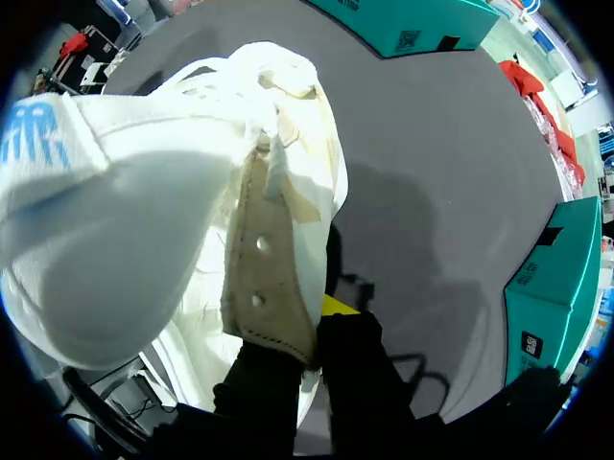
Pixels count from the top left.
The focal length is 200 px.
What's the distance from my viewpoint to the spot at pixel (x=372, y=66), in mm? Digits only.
221

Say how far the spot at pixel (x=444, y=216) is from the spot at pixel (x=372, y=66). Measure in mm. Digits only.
228

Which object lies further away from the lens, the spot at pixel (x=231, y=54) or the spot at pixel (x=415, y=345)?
spot at pixel (x=231, y=54)

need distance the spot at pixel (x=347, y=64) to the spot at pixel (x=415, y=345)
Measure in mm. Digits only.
391

